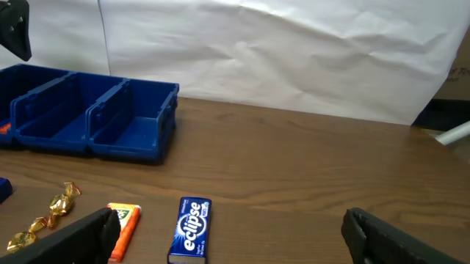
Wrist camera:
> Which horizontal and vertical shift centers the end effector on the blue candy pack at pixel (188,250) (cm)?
Left by 4.6cm, then down by 13.6cm.
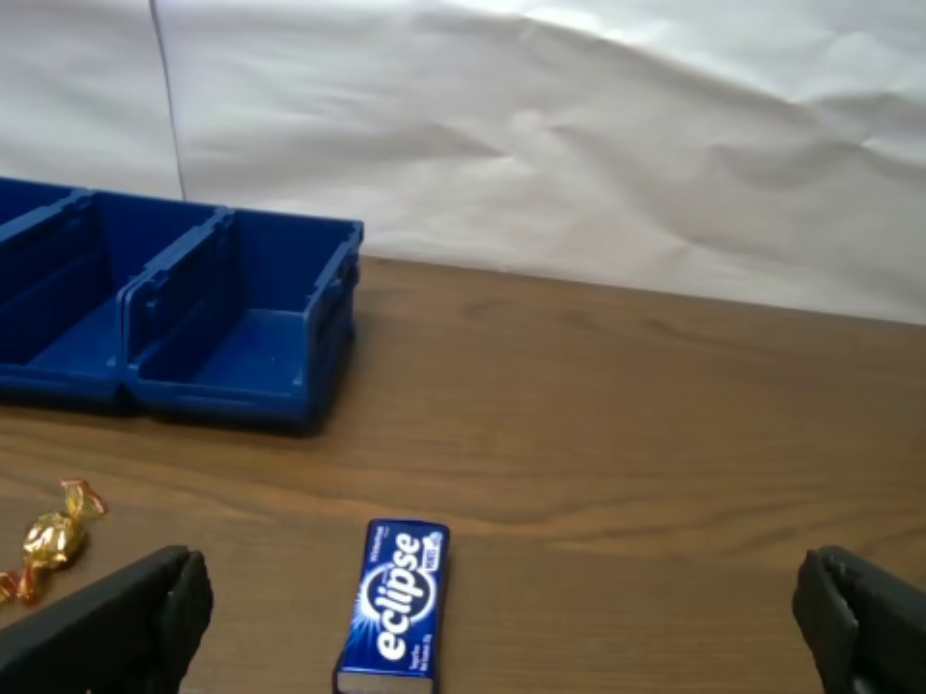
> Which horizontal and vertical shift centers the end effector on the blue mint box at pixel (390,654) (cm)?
Left by 4.6cm, then down by 13.6cm.
